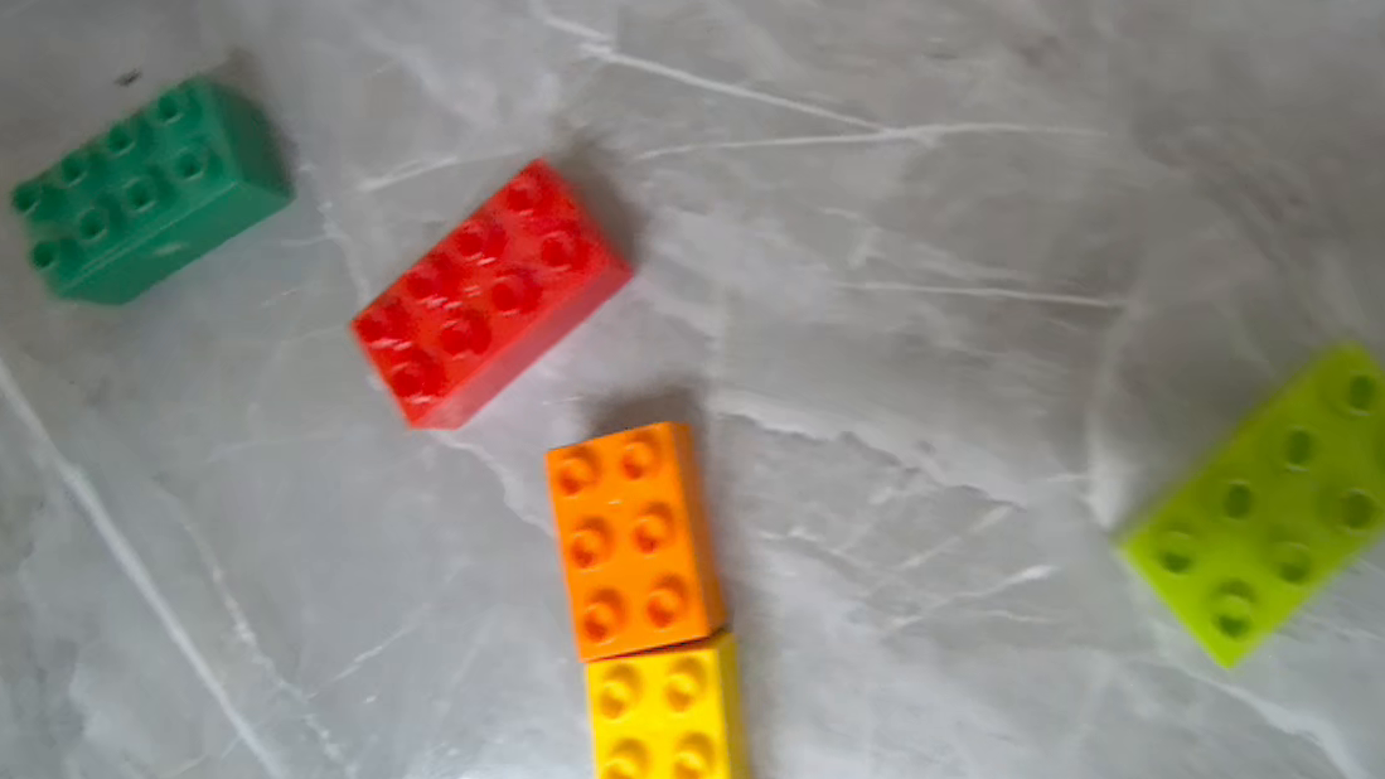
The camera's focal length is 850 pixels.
Counting sideways only, which of the lime green brick at (1325,467) or the orange brick at (644,588) sits farther from the left side of the frame?
Answer: the lime green brick
To shift a zoomed-in viewing window from the lime green brick at (1325,467) over to the orange brick at (644,588), would the window move left or right?
Answer: left
Rejecting the object shown higher in the frame, which of the lime green brick at (1325,467) or the orange brick at (644,588) would be chosen?
Answer: the orange brick
